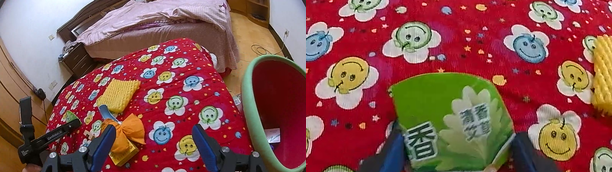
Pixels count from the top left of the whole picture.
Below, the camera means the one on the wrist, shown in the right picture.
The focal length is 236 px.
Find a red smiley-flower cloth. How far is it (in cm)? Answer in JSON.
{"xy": [427, 1], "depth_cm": 18.9}
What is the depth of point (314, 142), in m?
0.109
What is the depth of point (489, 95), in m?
0.117
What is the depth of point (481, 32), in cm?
17.7
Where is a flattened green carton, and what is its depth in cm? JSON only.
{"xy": [451, 135], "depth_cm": 10.8}
